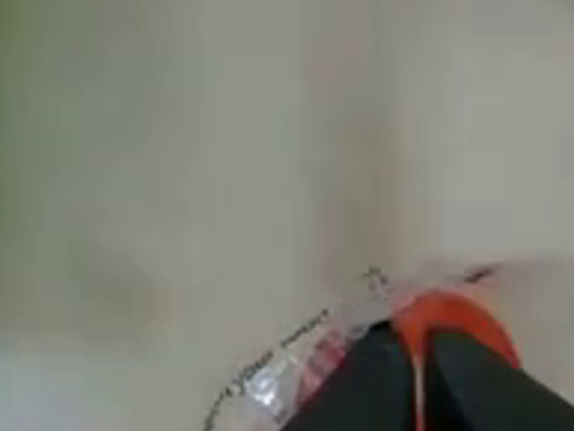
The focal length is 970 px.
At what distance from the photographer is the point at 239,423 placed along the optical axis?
0.217 m

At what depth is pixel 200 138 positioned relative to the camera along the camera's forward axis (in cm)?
23.4

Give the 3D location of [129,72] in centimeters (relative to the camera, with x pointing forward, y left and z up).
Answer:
(24.6, 4.0, 3.6)

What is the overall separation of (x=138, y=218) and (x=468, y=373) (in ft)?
0.514

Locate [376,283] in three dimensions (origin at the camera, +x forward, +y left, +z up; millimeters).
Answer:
(209, -20, -15)

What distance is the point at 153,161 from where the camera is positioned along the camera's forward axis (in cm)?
23.8

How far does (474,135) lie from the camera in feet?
0.674

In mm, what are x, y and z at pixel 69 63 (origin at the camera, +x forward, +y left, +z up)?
(255, 57, 40)

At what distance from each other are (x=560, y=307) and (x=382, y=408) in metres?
0.119

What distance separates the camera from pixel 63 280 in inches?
9.58

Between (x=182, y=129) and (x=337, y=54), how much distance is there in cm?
4.3

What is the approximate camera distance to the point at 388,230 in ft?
0.689

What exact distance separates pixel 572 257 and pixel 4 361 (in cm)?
14.3

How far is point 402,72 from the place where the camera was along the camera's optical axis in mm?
215

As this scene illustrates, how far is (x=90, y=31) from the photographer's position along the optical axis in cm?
25.4

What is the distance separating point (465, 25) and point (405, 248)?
0.051 metres

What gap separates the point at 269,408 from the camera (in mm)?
215
